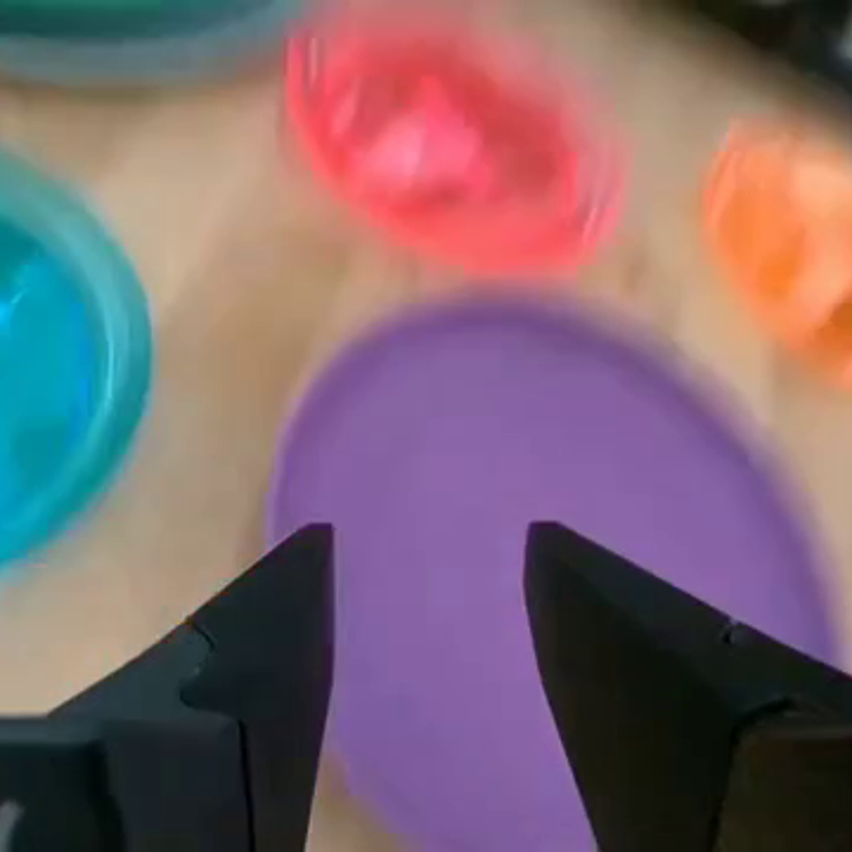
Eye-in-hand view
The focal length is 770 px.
Input: Checking: how far is the purple plate located at (460, 559) from my camera right now in meters? Just the number.
Output: 0.246
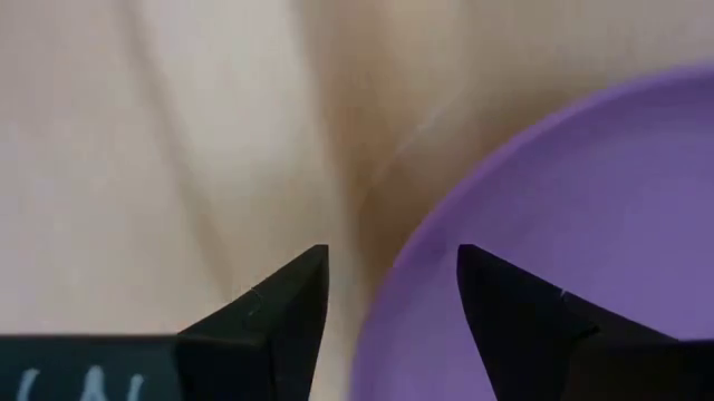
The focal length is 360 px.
Input: Checking: how far is the plate located at (558, 191) from my camera right now in meters? Just the number.
Output: 0.115
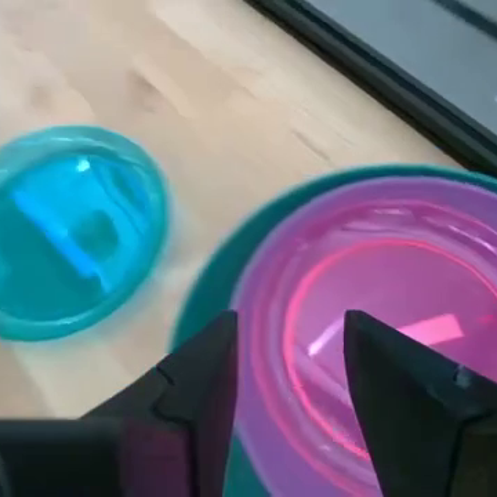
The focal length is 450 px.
Input: Checking: how far is the pink-red plate located at (410, 287) from my camera right now in meters? Just the number.
Output: 0.240
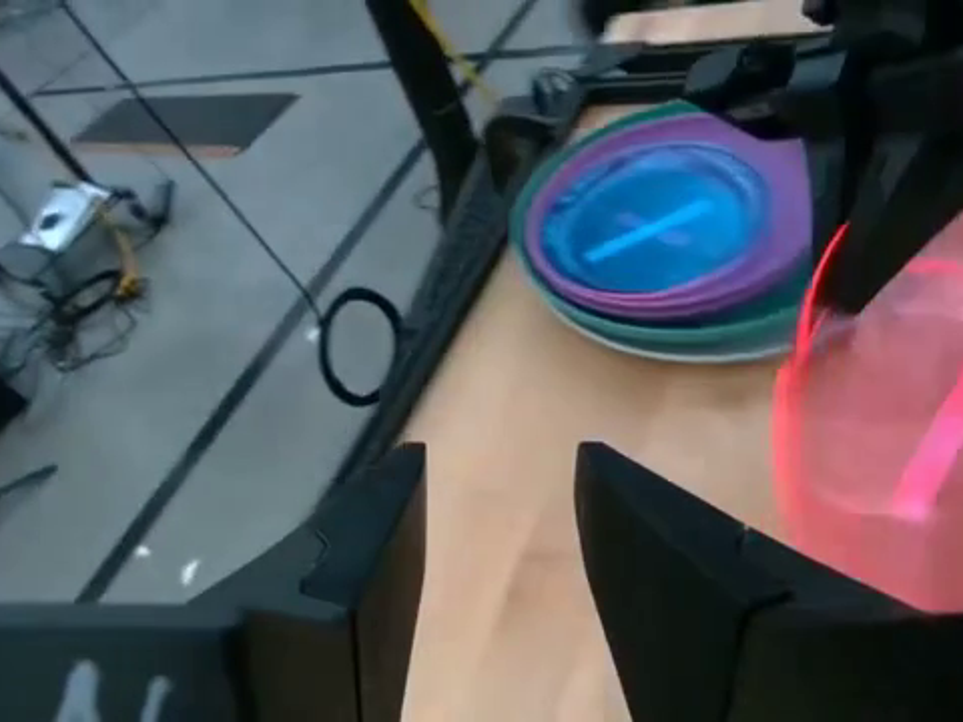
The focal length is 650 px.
Input: Checking: how far is the blue dish located at (661, 213) from my camera right now in meters? Just the number.
Output: 0.453
